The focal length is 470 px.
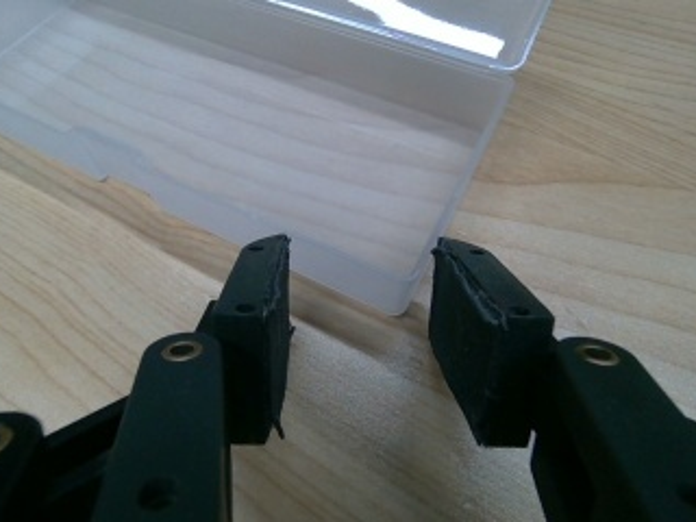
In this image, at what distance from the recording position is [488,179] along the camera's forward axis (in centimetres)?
13.6

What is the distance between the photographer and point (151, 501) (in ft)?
0.151

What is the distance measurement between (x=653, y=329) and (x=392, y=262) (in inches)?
2.46

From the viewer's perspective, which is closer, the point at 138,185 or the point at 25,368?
the point at 25,368

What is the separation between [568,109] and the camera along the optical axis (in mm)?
150

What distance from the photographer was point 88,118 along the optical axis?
0.481 ft

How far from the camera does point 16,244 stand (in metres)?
0.123

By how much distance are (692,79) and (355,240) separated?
0.414ft

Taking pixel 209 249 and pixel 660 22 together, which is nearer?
pixel 209 249

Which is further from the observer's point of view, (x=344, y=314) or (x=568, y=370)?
(x=344, y=314)

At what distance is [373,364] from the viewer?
108 mm

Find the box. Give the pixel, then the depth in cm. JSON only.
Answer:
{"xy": [244, 131], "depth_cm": 14.4}

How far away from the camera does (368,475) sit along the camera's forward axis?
96 millimetres

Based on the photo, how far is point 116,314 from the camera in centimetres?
11.3

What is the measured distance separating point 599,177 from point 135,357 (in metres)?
0.132

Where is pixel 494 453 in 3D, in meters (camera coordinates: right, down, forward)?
(0.030, 0.040, 0.099)

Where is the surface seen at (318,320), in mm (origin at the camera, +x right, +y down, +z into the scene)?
(-7, 14, 113)

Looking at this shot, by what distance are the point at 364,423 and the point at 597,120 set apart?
0.116m
